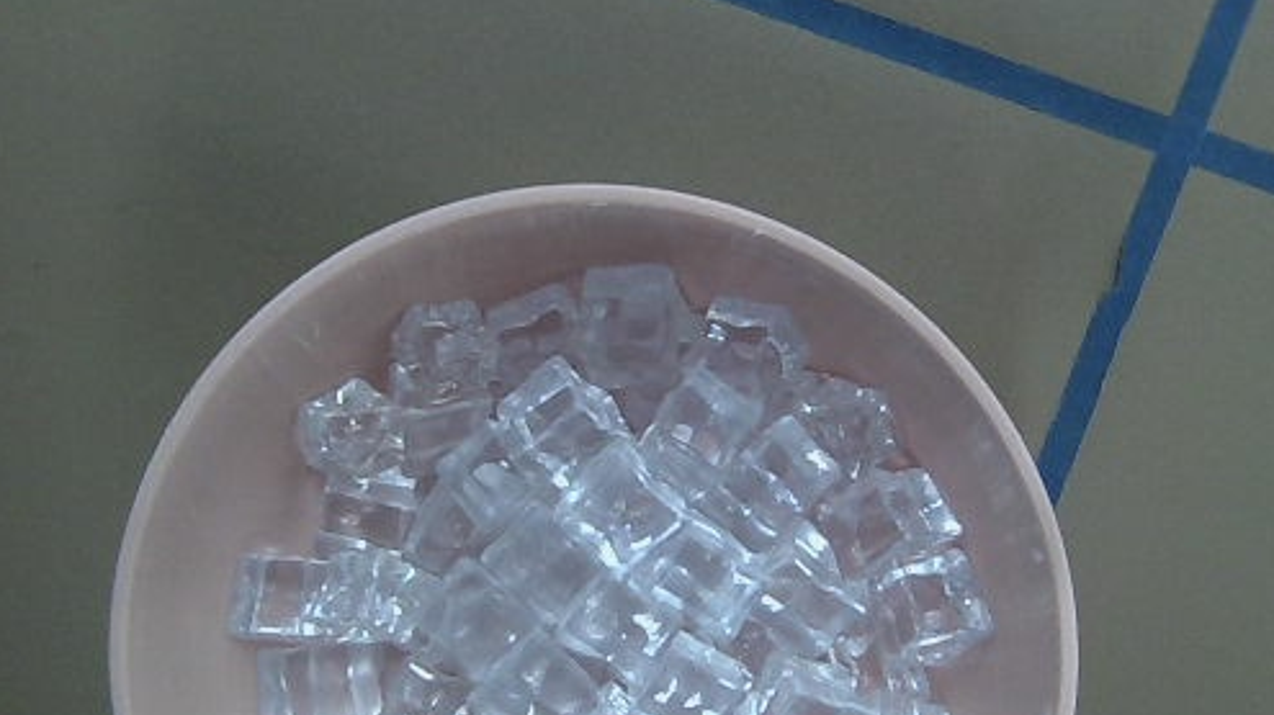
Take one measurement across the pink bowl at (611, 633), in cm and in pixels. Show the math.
Real size ≈ 19.9 cm
Endpoints: (111, 633), (1074, 633)
Apparent size = 1074 - 111 = 963 px
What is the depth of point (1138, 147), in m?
0.326
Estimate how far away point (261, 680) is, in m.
0.293
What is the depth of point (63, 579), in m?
0.346
